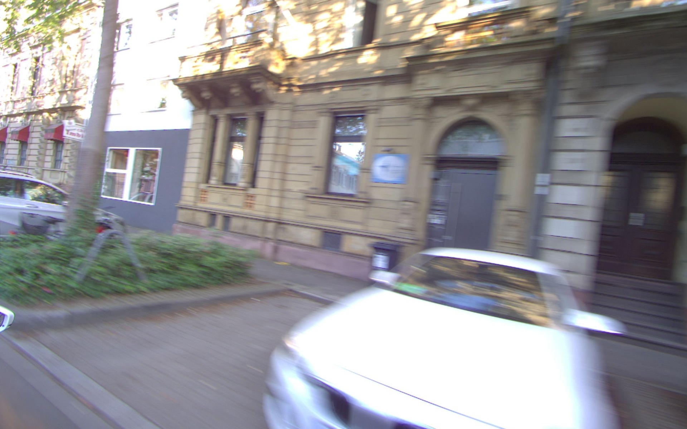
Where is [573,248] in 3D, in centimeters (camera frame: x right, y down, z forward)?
(414, 43, 640)

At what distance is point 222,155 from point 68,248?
762cm

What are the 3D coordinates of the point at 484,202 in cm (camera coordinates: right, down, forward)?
(306, -46, 772)

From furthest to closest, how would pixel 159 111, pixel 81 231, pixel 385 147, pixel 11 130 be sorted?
pixel 11 130
pixel 159 111
pixel 385 147
pixel 81 231

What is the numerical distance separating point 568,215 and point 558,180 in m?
0.66

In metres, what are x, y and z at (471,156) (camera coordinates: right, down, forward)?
(2.83, -1.46, 7.93)

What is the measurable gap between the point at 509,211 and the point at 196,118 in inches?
416

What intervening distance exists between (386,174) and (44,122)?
20.4 meters

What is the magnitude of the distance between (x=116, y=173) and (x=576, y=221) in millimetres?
16850

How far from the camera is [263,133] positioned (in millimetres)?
11361

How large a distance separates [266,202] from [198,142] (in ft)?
12.8

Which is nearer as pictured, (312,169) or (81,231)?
(81,231)

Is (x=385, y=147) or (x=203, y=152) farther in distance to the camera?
(x=203, y=152)

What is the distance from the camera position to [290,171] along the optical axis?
1035cm

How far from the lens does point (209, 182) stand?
11910 mm

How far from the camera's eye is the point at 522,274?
10.2 feet

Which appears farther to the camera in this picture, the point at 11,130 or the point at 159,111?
the point at 11,130

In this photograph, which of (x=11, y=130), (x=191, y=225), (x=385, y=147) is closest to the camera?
(x=385, y=147)

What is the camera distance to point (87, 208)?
483 centimetres

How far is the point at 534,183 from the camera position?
709 cm

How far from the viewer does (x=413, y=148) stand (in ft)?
26.5

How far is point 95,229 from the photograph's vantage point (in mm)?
4948

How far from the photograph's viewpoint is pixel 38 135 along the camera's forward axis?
64.7 feet
